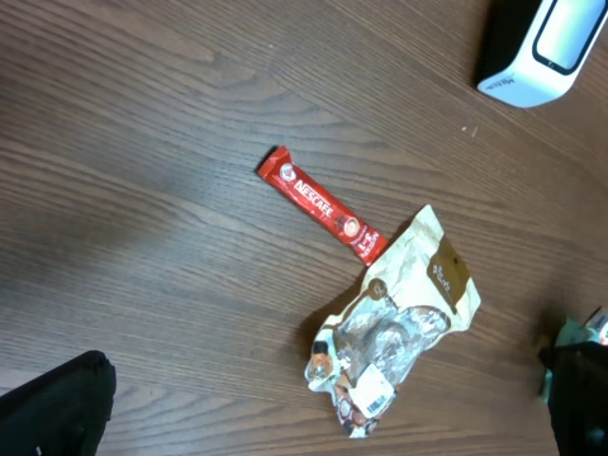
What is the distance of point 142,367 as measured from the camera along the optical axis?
1.155 ft

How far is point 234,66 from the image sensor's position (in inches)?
13.72

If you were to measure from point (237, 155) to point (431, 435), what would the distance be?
407 millimetres

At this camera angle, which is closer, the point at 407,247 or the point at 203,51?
the point at 203,51

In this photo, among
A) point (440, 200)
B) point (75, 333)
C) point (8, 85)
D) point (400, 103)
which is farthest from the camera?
point (440, 200)

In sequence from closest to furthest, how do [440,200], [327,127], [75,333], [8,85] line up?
[8,85] < [75,333] < [327,127] < [440,200]

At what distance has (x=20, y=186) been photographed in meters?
0.303

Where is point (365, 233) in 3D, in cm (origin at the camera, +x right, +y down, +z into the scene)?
(6.1, 0.6, 40.7)

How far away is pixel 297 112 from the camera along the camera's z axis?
37.5 cm

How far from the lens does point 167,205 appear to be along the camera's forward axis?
1.124ft

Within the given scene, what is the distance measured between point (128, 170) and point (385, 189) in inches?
9.48

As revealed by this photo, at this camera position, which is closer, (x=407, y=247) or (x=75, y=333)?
(x=75, y=333)

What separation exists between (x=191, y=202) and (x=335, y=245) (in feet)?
0.469

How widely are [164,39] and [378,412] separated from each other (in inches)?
15.60

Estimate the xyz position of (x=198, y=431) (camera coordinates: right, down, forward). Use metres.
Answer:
(-0.096, 0.186, 0.379)

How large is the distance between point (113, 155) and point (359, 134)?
0.219 m

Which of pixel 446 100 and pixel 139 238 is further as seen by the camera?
pixel 446 100

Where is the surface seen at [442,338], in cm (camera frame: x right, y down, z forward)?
(16.6, 13.2, 48.1)

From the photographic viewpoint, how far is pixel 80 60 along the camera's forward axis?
306mm

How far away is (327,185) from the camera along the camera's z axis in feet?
1.301

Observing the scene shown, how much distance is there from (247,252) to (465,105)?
290 mm

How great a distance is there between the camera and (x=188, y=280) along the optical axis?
0.357 m

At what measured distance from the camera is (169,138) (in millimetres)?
336
